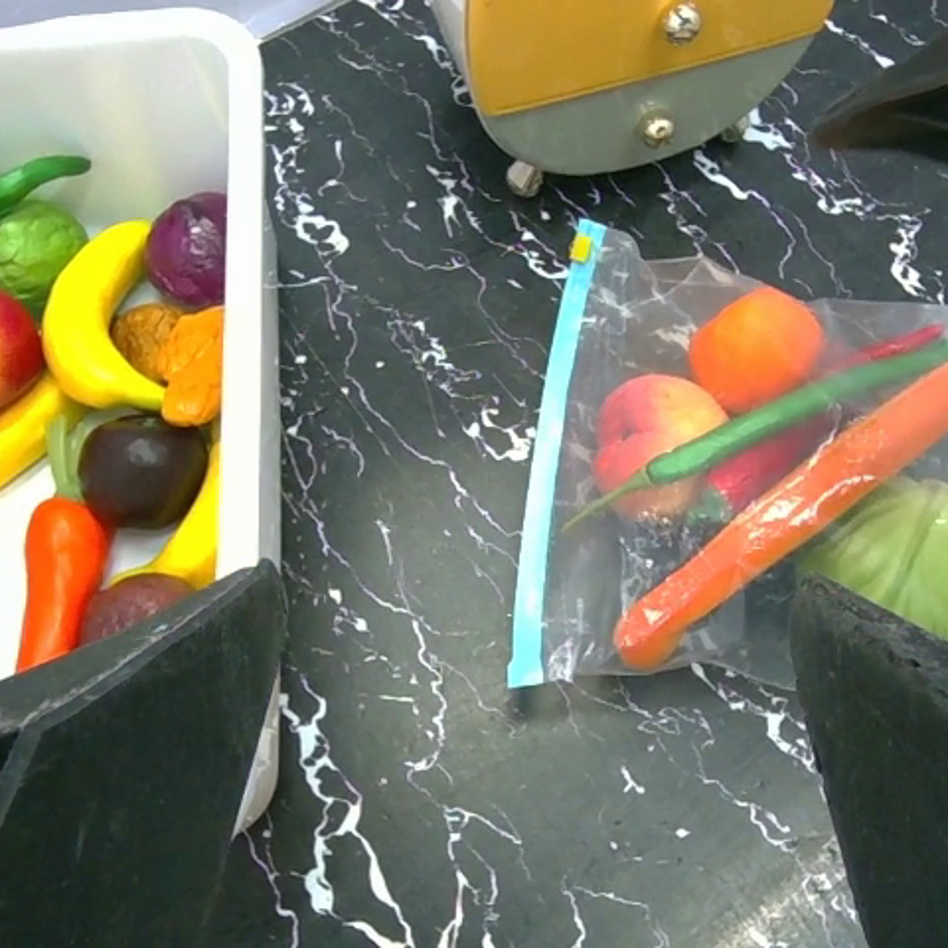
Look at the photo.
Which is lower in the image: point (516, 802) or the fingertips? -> Point (516, 802).
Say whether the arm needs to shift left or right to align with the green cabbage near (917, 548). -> Right.
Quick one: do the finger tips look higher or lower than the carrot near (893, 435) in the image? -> Lower.
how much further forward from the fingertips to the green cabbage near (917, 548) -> 15.3 centimetres.
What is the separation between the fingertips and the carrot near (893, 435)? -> 29.9 centimetres.
